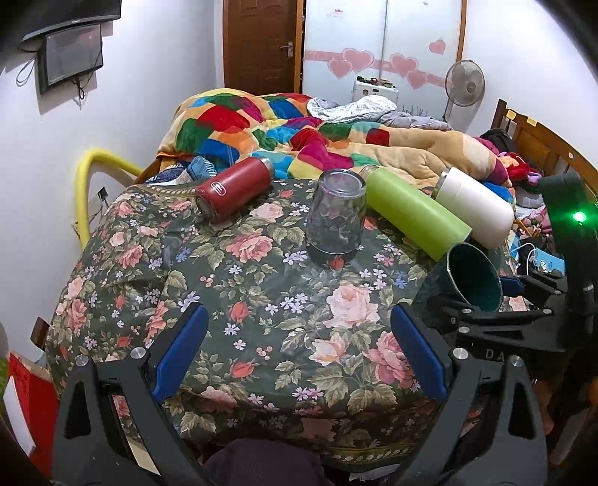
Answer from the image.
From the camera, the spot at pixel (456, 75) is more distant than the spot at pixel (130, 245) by 73.2 centimetres.
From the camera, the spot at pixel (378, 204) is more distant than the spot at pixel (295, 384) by 12.3 centimetres.
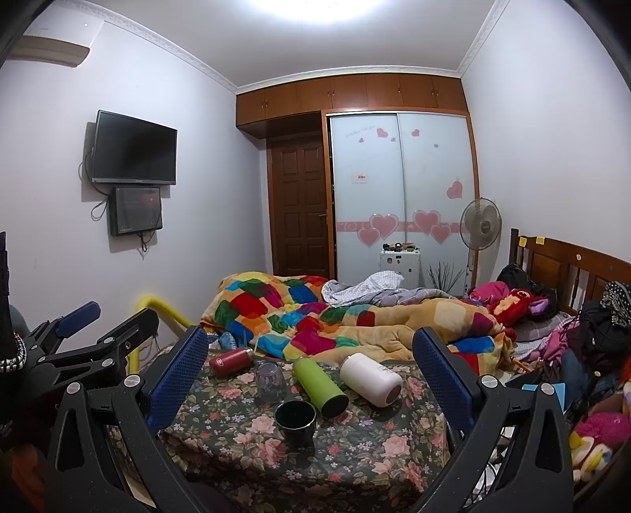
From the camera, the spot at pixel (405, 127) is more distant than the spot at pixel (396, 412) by 159.0 centimetres.
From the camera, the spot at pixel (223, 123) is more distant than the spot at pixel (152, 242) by 74.0 centimetres.
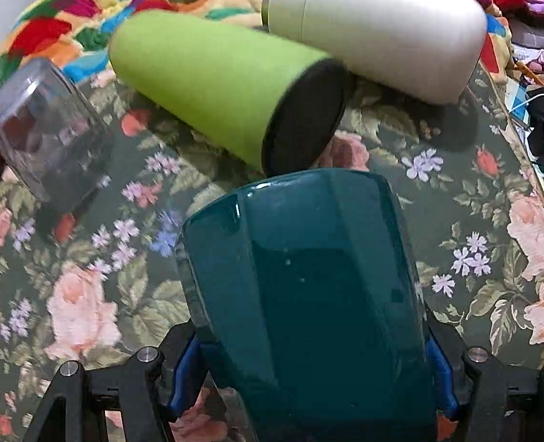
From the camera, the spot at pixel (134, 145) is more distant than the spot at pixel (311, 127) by 4.6 centimetres.
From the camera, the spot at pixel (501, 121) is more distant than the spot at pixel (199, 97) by 12.2 centimetres.
